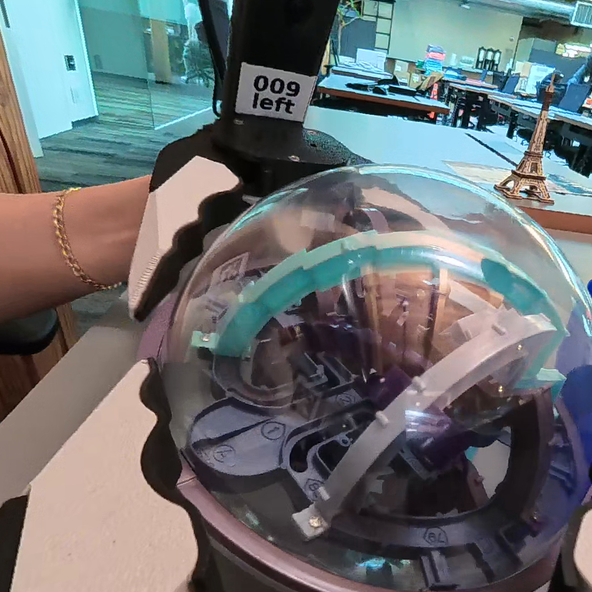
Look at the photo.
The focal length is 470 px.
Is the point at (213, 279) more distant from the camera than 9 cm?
yes
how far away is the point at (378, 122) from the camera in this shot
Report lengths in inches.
Somewhere near 62.8 in.
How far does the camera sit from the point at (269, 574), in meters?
Roughly 0.107 m.
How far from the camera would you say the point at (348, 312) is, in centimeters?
The camera is 12.0 cm from the point at (348, 312).
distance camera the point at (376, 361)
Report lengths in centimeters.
Looks like 11.5 cm.
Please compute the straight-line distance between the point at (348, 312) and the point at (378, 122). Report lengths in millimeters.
1590 mm
